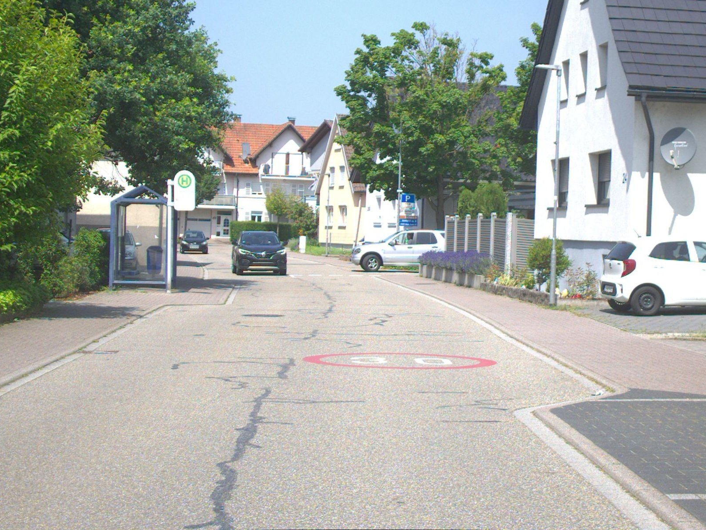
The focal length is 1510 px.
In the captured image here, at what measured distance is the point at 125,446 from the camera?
11.0 m

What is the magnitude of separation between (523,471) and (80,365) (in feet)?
28.9

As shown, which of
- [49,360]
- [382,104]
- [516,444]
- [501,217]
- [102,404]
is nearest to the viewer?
[516,444]

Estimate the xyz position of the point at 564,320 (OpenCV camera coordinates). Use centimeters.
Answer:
(376, 99, 2691)

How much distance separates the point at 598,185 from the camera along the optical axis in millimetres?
34939

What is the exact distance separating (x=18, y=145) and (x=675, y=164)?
45.7ft

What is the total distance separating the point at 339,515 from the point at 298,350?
1163 cm

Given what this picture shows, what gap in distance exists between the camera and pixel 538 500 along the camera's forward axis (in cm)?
898

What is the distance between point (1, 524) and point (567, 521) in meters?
3.07

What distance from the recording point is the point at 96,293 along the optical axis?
32826 mm

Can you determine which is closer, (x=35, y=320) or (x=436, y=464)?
(x=436, y=464)

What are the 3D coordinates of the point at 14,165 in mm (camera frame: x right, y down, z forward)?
(-5386, -1564, 24082)

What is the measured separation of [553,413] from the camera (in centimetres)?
1300

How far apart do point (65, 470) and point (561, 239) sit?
26.6 metres

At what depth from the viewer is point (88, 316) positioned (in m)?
25.4

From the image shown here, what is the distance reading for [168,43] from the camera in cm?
4078

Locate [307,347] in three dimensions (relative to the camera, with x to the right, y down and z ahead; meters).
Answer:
(-0.61, 1.10, 20.31)

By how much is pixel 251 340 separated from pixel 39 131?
5699 mm

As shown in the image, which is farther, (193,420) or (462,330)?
(462,330)

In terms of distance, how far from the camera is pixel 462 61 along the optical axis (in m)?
67.2

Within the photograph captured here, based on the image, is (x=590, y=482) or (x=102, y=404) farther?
(x=102, y=404)

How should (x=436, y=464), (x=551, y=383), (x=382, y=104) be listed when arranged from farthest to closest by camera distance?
(x=382, y=104)
(x=551, y=383)
(x=436, y=464)

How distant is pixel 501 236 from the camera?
44.2m
